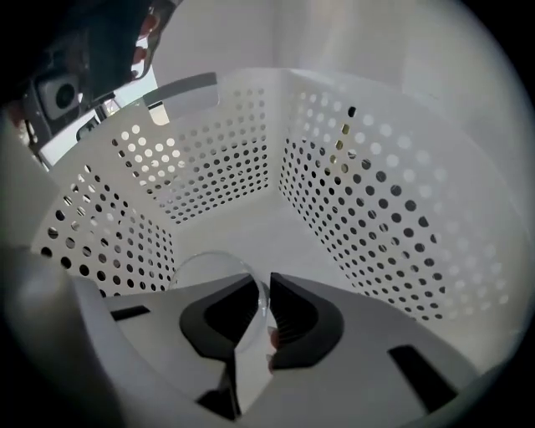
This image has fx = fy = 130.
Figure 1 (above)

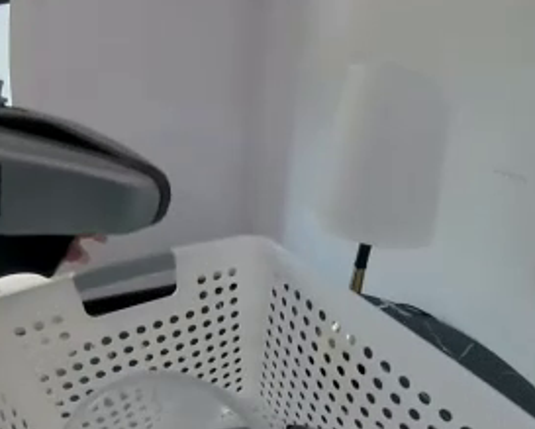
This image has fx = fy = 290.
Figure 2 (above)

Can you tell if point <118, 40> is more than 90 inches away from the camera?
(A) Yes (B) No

B

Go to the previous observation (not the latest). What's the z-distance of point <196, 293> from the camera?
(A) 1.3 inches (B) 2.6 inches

B

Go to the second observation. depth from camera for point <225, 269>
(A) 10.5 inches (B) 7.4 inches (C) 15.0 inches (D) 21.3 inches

A

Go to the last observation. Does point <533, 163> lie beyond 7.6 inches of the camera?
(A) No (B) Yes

B

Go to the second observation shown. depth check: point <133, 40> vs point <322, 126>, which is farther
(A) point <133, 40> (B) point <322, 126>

A

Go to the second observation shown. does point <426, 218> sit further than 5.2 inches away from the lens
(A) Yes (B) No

A

